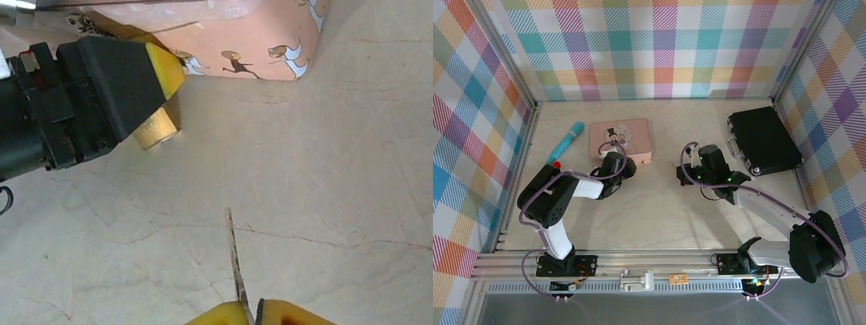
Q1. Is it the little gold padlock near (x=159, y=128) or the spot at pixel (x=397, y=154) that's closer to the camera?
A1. spot at pixel (x=397, y=154)

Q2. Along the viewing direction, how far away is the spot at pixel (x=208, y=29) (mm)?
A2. 235

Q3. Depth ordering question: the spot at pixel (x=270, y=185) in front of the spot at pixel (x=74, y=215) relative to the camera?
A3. yep

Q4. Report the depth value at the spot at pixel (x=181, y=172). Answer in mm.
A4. 295

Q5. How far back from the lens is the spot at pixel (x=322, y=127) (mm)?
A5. 250

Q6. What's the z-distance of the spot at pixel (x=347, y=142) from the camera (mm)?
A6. 239

